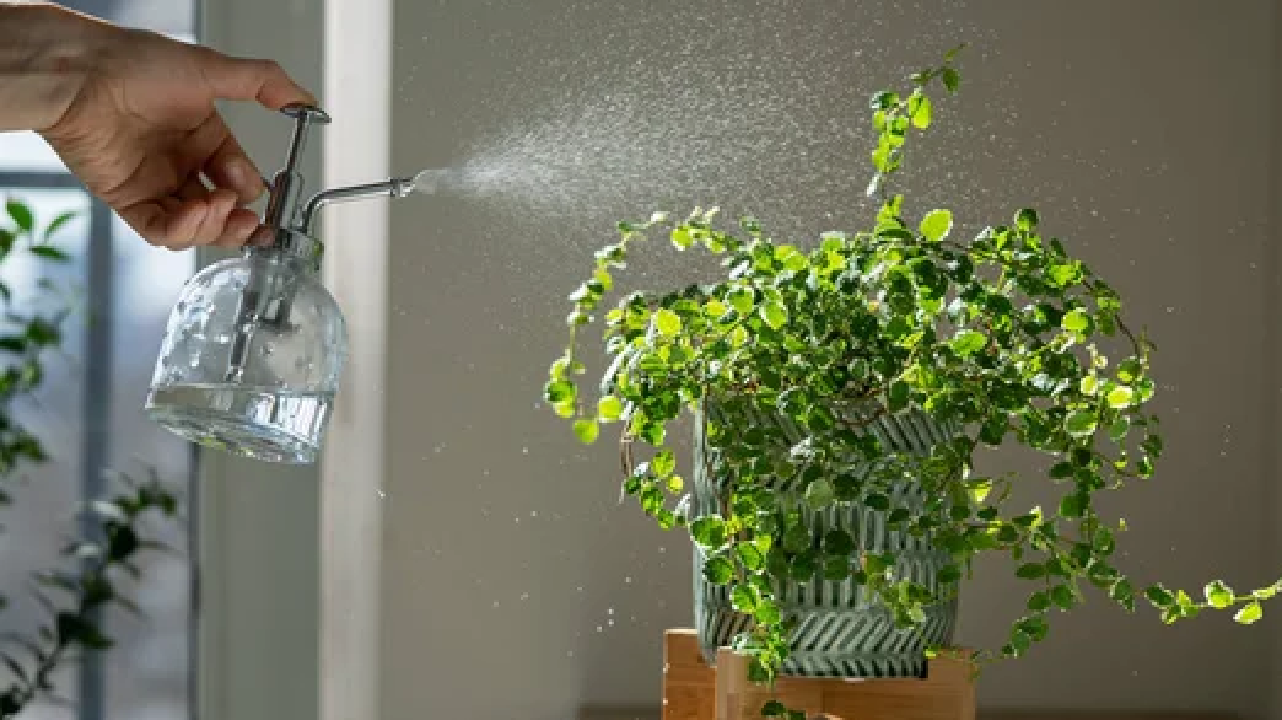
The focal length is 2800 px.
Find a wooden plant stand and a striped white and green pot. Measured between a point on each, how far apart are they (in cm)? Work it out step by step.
Wooden plant stand: at (858, 708), depth: about 134.7 cm
Striped white and green pot: at (833, 603), depth: about 131.0 cm
Offset across the image: about 5.5 cm
Depth offset = 134.7 - 131.0 = 3.7 cm
Straight-line distance = sqrt(offset across the image^2 + depth offset^2) = sqrt(5.5^2 + 3.7^2) = 6.6 cm
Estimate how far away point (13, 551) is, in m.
1.90
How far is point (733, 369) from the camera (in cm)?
130.9
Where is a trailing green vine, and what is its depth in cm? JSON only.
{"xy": [870, 367], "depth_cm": 129.1}
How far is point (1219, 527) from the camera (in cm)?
160.4
